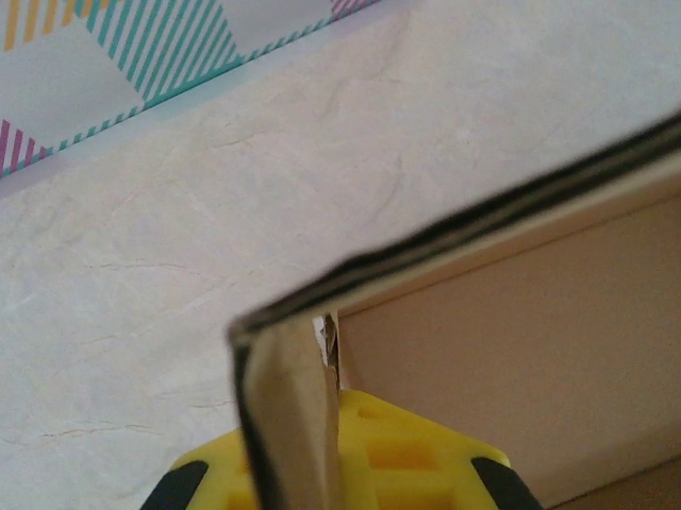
Camera-to-surface at (208, 88) range?
1) 33.9 centimeters
2) 24.0 centimeters
3) 17.0 centimeters
4) 47.9 centimeters
1) 33.9 centimeters
What's the depth to the surface at (170, 164)?
1) 61.4 centimeters
2) 32.0 centimeters
2) 32.0 centimeters
Relative to the camera, is the surface at (327, 104) farther off than the surface at (619, 340)?
1) Yes
2) No
1) Yes
Please tell me the depth of the surface at (30, 135) as seen from the camera.
1) 31.5 centimeters
2) 16.6 centimeters
1) 31.5 centimeters
Looking at this photo, what's the depth of the surface at (407, 208)?
1) 127.7 centimeters
2) 62.9 centimeters
3) 30.9 centimeters
3) 30.9 centimeters
